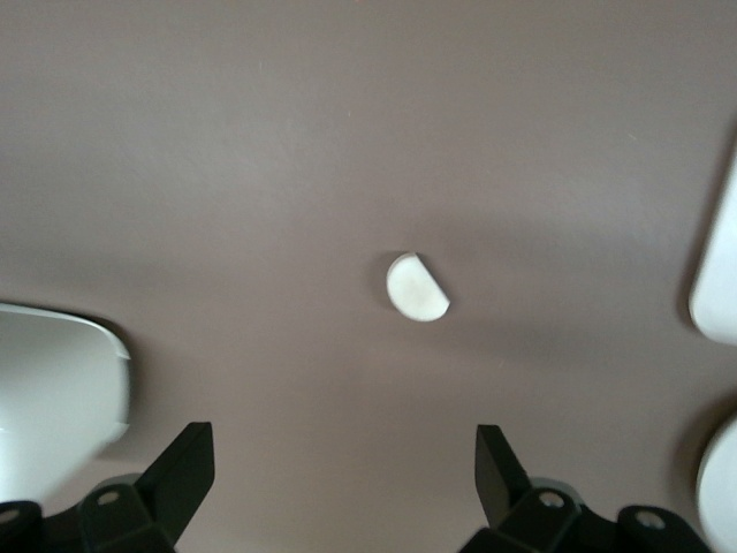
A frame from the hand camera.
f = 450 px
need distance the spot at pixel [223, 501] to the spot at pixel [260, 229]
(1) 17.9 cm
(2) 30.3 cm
(2) 30.3 cm

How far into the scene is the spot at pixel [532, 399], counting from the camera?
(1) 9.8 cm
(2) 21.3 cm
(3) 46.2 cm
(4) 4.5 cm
(3) 46.2 cm

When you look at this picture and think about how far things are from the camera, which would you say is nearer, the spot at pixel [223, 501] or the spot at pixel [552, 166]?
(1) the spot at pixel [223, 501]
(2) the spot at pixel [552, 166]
(2) the spot at pixel [552, 166]

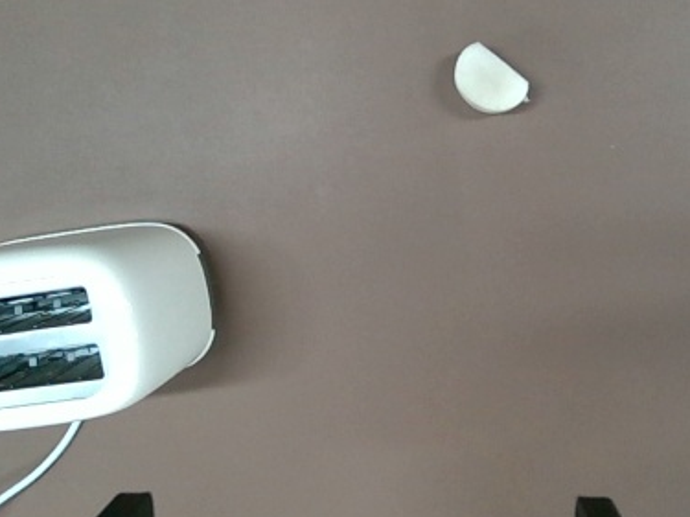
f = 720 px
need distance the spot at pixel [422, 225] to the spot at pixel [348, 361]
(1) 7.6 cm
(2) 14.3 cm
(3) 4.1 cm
(2) 14.3 cm

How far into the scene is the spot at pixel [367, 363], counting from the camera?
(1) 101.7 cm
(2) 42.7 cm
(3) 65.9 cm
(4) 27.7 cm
(3) 65.9 cm

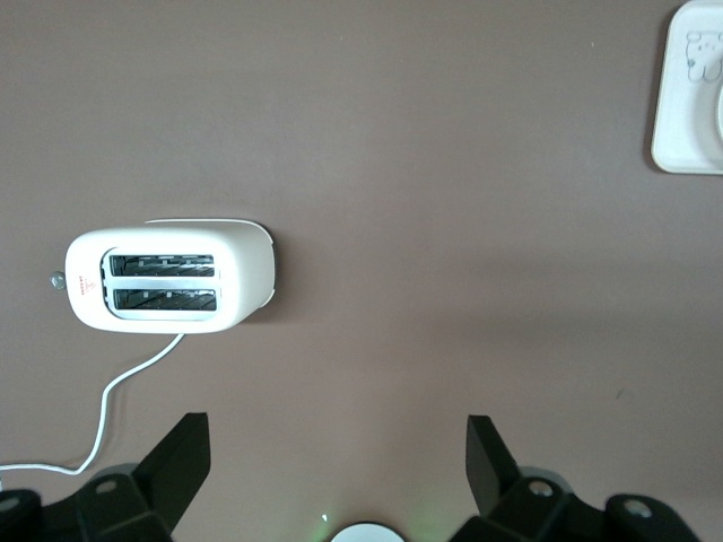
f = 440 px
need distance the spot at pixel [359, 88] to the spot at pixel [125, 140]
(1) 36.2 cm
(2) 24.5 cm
(1) 36.2 cm

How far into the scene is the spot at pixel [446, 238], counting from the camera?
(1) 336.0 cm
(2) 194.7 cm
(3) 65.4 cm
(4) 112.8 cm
(3) 65.4 cm

